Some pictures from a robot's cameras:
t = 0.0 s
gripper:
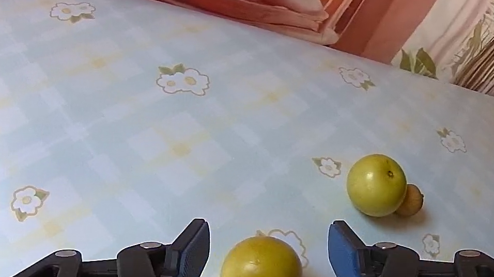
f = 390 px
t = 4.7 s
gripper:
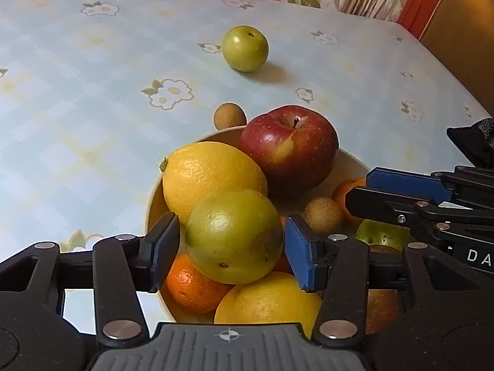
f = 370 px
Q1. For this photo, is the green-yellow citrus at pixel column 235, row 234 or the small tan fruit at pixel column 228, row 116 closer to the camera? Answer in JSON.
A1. {"estimate": "green-yellow citrus"}

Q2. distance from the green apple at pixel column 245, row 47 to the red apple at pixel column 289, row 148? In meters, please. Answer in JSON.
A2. {"estimate_m": 0.158}

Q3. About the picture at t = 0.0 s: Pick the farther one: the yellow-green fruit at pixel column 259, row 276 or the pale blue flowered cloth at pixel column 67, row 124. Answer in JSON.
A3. {"estimate": "pale blue flowered cloth"}

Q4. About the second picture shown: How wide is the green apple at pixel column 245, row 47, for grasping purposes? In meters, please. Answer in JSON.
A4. {"estimate_m": 0.049}

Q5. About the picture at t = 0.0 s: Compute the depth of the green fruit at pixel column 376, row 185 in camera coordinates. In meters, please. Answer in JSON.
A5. {"estimate_m": 0.273}

